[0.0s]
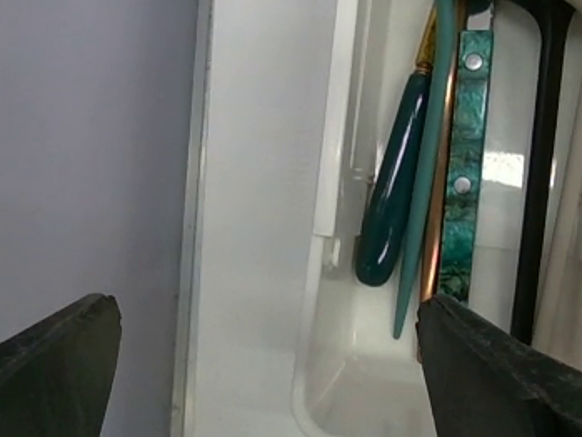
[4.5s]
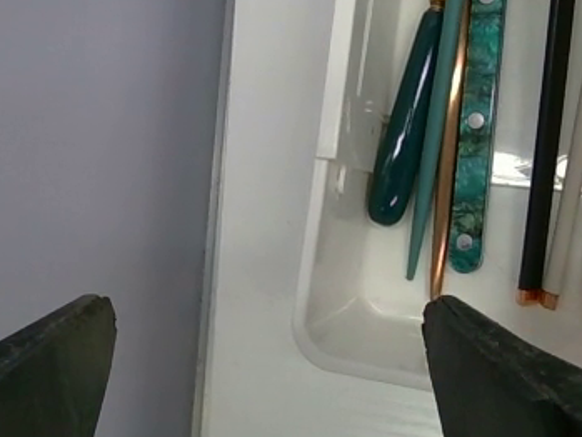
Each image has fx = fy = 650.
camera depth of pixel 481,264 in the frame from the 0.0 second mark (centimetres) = 25
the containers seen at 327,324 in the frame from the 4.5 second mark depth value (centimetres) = 23
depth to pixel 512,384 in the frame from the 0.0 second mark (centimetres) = 9
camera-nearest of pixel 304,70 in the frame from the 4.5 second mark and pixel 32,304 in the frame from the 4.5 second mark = pixel 32,304 in the frame from the 4.5 second mark
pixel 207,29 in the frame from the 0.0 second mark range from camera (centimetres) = 31
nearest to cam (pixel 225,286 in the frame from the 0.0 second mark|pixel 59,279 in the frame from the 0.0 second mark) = pixel 59,279 in the frame from the 0.0 second mark
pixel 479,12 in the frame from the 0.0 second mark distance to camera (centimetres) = 25
